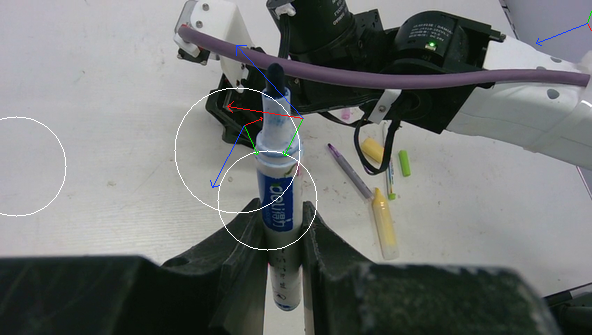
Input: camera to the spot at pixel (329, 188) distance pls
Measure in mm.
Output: 436
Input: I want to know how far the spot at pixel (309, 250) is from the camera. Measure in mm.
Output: 86
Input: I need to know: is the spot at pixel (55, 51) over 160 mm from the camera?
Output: Yes.
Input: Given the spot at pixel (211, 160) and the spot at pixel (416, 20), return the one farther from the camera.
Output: spot at pixel (211, 160)
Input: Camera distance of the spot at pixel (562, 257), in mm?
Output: 543
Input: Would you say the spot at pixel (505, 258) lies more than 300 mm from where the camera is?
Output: Yes.
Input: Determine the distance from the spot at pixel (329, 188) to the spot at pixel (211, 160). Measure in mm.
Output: 169
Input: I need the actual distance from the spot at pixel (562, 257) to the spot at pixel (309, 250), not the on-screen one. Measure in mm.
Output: 678
